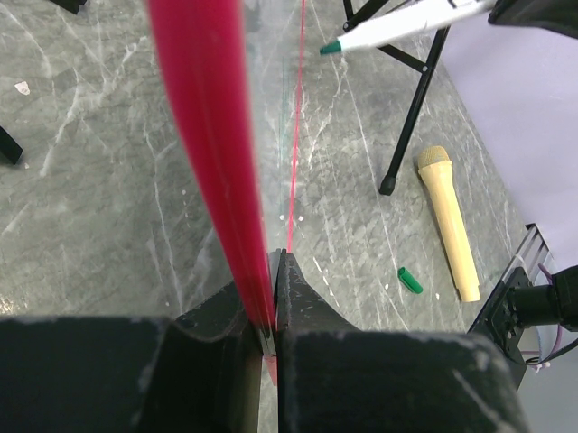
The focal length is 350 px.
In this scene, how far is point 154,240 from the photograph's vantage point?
27.8 cm

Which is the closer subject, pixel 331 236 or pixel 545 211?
pixel 331 236

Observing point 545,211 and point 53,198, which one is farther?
point 545,211

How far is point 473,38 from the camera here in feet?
2.44

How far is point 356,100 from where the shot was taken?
1.678ft

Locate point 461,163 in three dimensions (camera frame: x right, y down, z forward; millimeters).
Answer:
(326, -104, 661)

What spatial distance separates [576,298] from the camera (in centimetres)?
49.8

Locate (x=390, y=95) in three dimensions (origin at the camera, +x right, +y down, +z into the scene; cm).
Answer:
(16.9, -20.3, 57.7)

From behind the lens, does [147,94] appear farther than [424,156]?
No

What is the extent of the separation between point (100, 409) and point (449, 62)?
0.93m

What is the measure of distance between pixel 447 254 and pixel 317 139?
0.27m

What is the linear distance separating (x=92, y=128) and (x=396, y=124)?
0.44 meters

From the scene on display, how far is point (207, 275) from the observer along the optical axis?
295 millimetres

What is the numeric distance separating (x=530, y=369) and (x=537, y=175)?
411mm

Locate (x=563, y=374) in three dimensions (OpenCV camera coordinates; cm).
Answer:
(50.6, 28.7, 64.2)

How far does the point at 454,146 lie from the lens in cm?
66.9

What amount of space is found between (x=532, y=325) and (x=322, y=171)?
45.0 centimetres

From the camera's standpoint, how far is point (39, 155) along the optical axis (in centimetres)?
24.7

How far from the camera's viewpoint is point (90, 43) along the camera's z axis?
0.29 m

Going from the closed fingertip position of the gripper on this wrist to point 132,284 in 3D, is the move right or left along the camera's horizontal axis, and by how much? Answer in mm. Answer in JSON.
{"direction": "left", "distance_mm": 108}

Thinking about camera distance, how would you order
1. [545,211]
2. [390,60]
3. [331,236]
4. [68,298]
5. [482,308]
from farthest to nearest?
[545,211] > [390,60] > [482,308] > [331,236] > [68,298]

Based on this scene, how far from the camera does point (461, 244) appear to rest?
508 mm

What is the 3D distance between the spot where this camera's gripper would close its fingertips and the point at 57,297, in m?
0.17

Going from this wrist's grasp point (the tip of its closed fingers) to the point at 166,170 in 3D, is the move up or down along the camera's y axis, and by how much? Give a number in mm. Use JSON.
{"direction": "up", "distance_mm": 59}

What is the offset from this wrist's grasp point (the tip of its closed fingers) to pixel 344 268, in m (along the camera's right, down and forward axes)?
(0.069, 0.038, 0.245)

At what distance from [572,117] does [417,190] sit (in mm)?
416

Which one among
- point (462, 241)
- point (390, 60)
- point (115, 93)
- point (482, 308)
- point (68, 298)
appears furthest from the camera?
point (390, 60)
